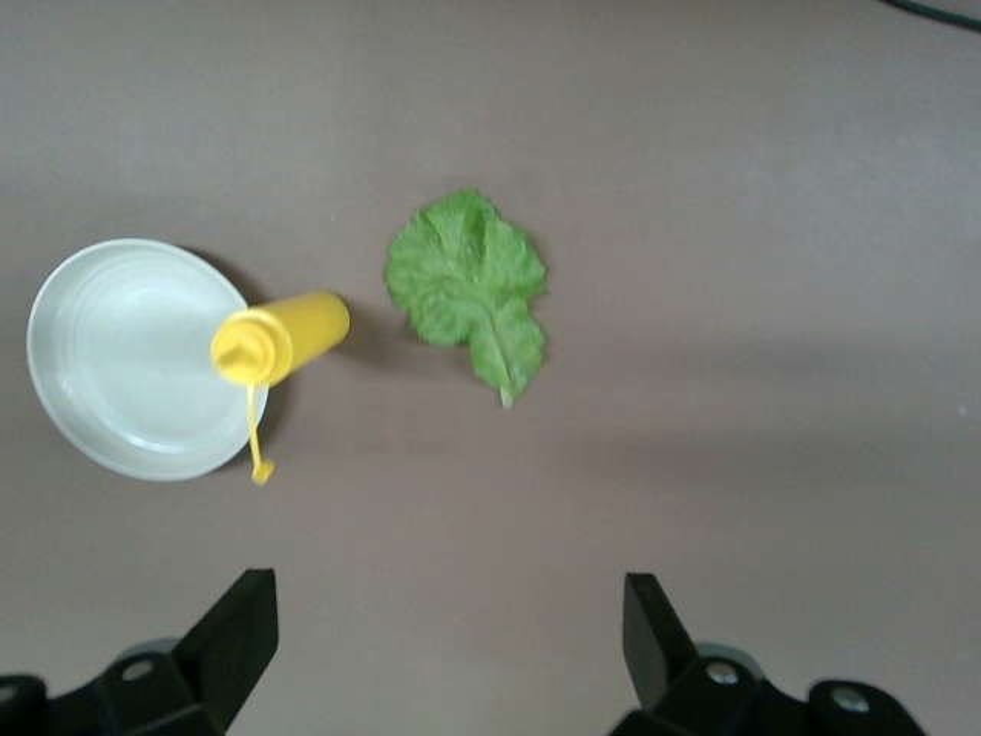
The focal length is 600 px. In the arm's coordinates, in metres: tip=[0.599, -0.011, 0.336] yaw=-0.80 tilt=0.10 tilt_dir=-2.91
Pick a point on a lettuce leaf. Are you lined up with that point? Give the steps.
Lettuce leaf: pixel (465, 272)
Spot straight below the gripper: (496, 365)
Error right in the picture ~ -0.024 m
Error up in the picture ~ 0.075 m
Picture right, in the arm's axes = (cos(yaw), sin(yaw)) = (cos(-0.80), sin(-0.80)) = (0.697, -0.717)
Picture up, in the arm's axes = (-sin(yaw), cos(yaw)) = (0.717, 0.697)
Move = error right * picture right + error up * picture up = -0.024 * (0.697, -0.717) + 0.075 * (0.717, 0.697) = (0.037, 0.069) m
Goal = tip + move = (0.599, -0.011) + (0.037, 0.069) = (0.636, 0.058) m
Distance to move = sqrt(0.037**2 + 0.069**2) = 0.078 m
Lined up (within 0.02 m)? 0.078 >= 0.02, so no
